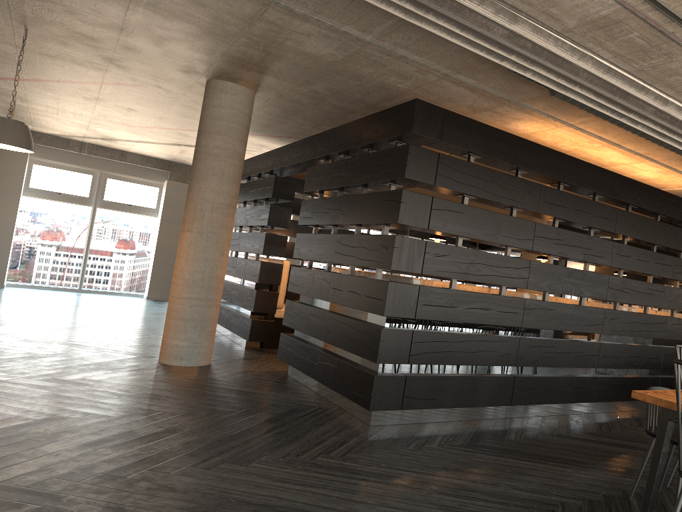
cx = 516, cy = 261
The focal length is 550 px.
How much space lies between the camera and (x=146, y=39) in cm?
512

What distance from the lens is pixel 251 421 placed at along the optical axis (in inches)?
168

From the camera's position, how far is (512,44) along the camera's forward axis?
3.30 metres

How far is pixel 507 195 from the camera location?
209 inches

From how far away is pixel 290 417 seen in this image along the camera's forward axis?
178 inches

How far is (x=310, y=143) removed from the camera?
21.4 feet

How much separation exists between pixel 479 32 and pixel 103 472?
3.17 metres

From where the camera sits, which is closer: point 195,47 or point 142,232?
point 195,47

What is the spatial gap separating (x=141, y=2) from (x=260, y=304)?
402 cm

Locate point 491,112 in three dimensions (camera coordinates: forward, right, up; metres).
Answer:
(5.87, -0.27, 1.58)

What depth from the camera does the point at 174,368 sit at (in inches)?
226

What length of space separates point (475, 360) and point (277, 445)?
1891 mm

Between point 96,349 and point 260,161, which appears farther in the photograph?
point 260,161

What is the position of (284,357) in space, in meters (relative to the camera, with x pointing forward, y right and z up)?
(6.18, -2.59, -1.07)

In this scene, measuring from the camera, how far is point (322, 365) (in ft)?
17.5

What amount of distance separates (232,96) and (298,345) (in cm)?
282

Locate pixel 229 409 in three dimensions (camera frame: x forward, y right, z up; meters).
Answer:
(4.49, -2.32, -1.20)

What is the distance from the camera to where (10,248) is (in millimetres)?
10707

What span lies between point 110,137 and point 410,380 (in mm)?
9446

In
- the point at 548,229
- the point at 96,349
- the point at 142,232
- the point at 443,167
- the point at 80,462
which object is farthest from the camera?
the point at 142,232

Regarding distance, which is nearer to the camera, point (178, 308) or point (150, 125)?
point (178, 308)

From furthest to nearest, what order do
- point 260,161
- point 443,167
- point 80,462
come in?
point 260,161 → point 443,167 → point 80,462

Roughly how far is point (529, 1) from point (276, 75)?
328 centimetres
